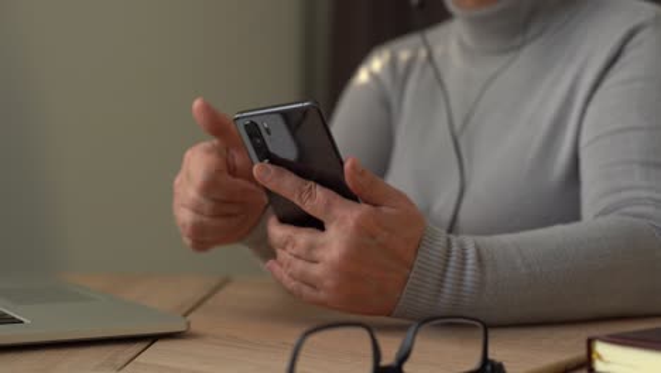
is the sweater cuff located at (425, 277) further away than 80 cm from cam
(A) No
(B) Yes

B

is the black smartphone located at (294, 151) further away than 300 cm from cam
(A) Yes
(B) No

B

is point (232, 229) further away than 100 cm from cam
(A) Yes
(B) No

A

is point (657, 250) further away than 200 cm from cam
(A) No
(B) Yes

A

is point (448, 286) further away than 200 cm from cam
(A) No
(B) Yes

A

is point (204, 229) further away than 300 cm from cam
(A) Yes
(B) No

B

